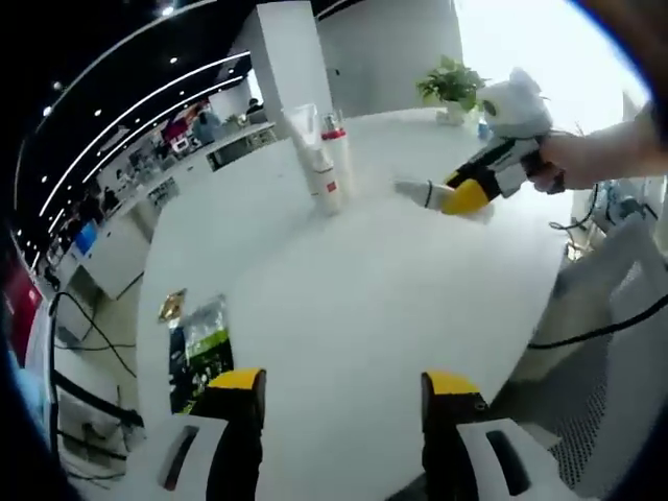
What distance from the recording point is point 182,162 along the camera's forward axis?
6.506 feet

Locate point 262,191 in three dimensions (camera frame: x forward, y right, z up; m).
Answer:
(0.499, -0.206, 0.202)

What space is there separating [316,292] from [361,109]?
3316 millimetres

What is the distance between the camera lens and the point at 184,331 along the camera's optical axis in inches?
9.72

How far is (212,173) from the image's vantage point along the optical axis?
818mm

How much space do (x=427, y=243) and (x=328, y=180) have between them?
173mm

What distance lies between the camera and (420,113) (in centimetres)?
105.7

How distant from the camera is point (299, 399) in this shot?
0.178 meters

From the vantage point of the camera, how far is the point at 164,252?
0.422 meters

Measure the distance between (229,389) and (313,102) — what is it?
2.898 meters

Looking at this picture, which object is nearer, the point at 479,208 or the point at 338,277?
the point at 479,208

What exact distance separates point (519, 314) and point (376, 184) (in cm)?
34.9

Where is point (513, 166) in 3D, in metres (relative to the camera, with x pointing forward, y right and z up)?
(0.140, 0.153, 0.097)

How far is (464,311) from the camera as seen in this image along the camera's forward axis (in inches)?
8.16

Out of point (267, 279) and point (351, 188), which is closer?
point (267, 279)

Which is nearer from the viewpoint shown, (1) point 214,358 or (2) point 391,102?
(1) point 214,358

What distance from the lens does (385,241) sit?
29.8cm

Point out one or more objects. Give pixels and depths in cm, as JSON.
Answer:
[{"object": "green packet", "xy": [200, 343], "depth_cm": 23.0}]
